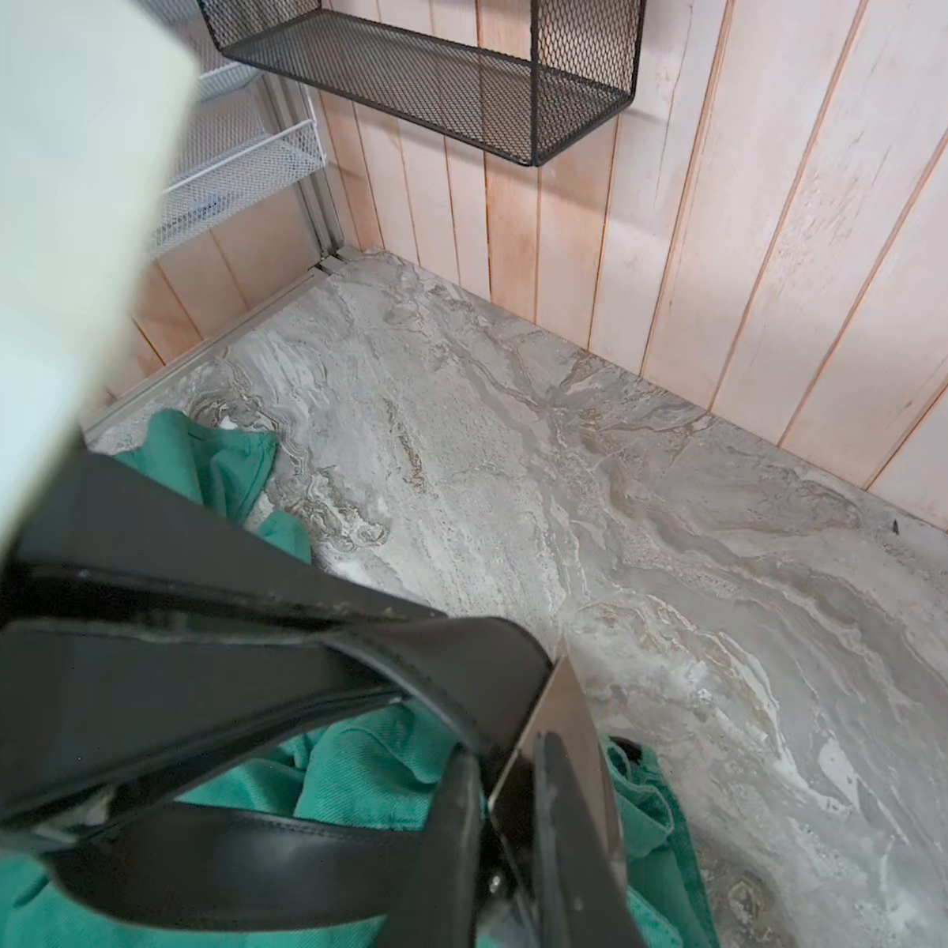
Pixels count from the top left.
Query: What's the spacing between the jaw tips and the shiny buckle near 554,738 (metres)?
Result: 0.012 metres
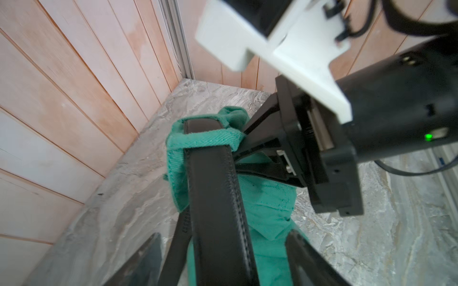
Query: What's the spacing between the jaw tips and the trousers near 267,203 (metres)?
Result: 0.085 metres
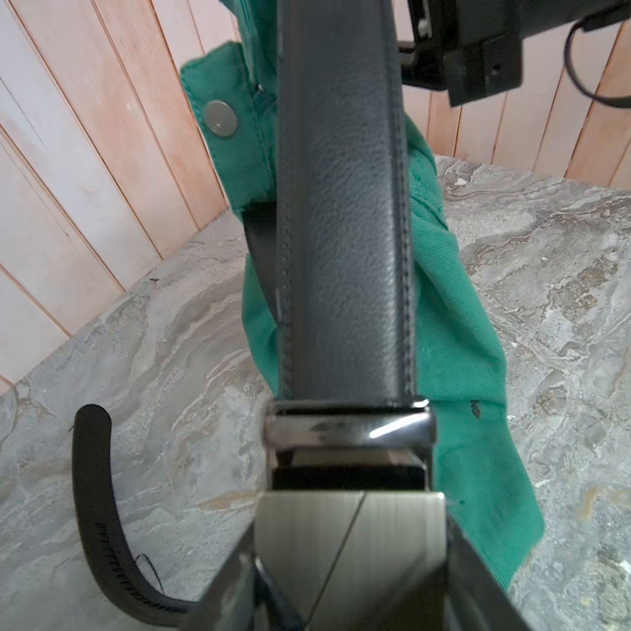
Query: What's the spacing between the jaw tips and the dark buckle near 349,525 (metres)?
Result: 0.034 metres
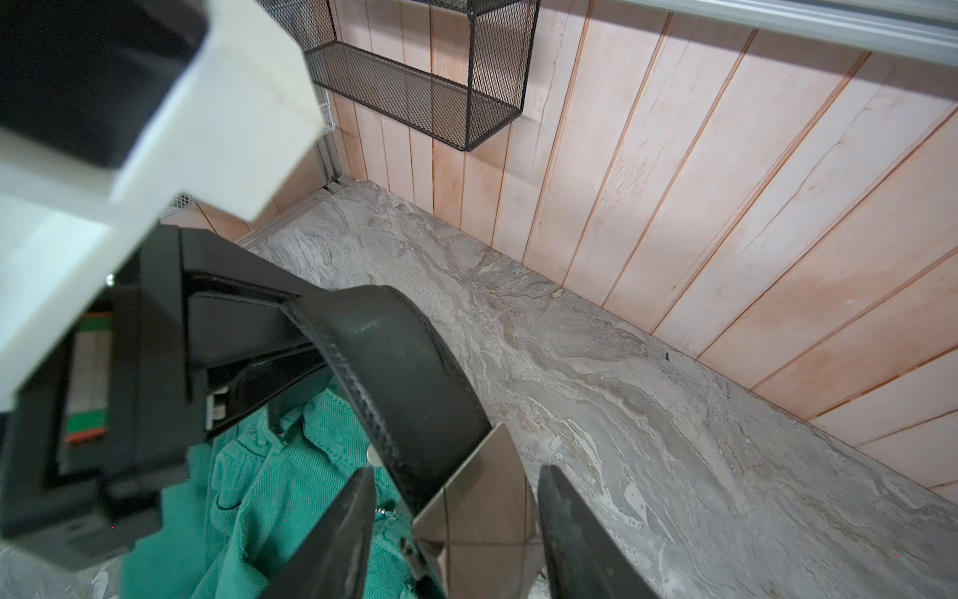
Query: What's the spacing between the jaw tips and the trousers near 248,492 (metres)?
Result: 0.362 metres
